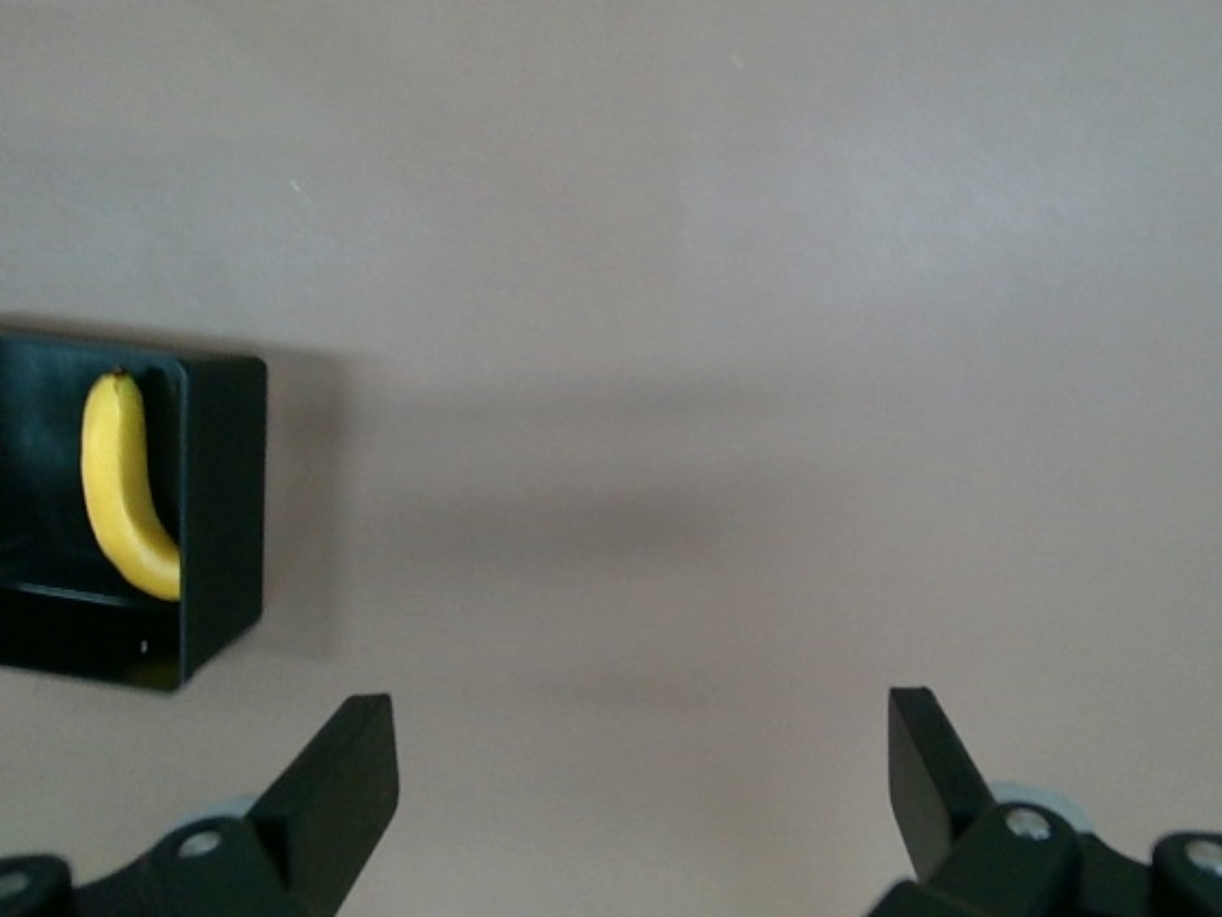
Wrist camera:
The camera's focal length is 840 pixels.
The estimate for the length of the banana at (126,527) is 16.4 centimetres.
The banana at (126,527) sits 62.0 centimetres from the camera.
